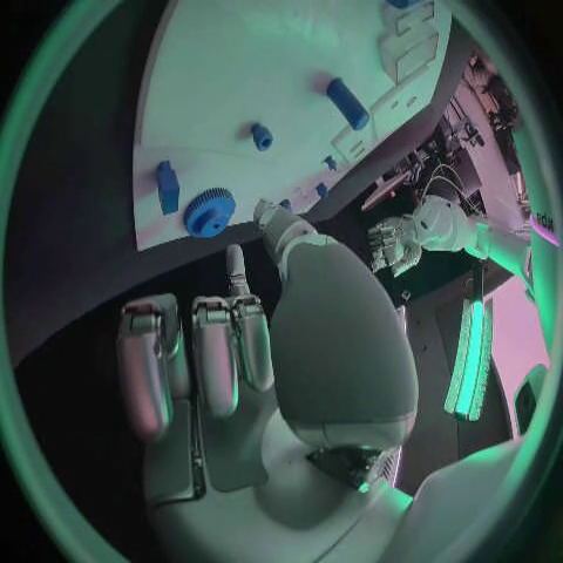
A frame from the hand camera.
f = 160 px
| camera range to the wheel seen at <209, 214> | 14.8 centimeters |
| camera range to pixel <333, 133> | 16.2 centimeters |
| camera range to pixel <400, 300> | 210.6 centimeters |
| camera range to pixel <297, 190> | 26.8 centimeters |
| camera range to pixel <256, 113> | 8.6 centimeters |
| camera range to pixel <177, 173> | 10.1 centimeters |
